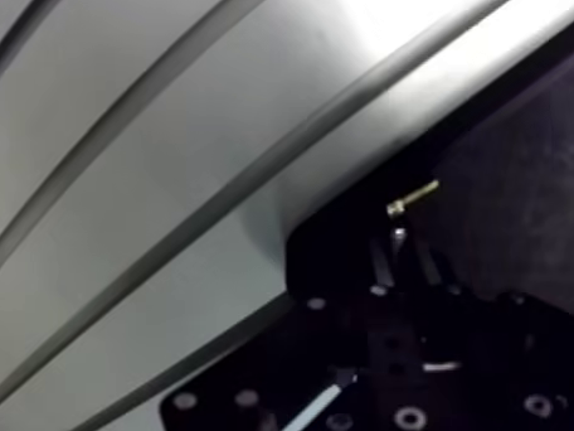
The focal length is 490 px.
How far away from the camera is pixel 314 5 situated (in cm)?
14.6

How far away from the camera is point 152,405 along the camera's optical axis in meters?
0.233

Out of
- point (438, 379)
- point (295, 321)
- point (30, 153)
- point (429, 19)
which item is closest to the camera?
point (438, 379)

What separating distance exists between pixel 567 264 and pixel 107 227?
0.197 m

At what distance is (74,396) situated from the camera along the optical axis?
0.758 ft

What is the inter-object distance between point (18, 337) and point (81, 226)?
8.3cm

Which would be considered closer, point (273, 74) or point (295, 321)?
point (295, 321)

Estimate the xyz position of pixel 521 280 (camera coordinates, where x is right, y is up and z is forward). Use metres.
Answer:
(0.102, -0.029, 0.192)

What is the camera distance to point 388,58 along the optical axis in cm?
15.9

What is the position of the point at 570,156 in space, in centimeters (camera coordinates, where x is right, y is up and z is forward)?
(11.1, 2.3, 16.5)

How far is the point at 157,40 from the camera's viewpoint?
0.495ft

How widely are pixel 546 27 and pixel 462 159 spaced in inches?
2.36

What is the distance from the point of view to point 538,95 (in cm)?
15.5

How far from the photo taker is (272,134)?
0.167 m

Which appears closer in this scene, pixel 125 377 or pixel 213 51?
pixel 213 51

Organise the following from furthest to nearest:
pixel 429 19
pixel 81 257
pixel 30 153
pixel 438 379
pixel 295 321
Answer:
pixel 81 257 > pixel 30 153 > pixel 429 19 > pixel 295 321 > pixel 438 379

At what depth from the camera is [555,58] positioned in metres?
0.144

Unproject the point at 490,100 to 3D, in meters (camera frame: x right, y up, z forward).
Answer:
(0.071, 0.040, 0.155)

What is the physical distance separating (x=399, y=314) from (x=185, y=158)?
9.4 cm

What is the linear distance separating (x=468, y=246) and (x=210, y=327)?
11.4 cm

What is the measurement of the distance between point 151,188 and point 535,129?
0.145 metres

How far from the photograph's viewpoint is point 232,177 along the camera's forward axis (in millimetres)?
174
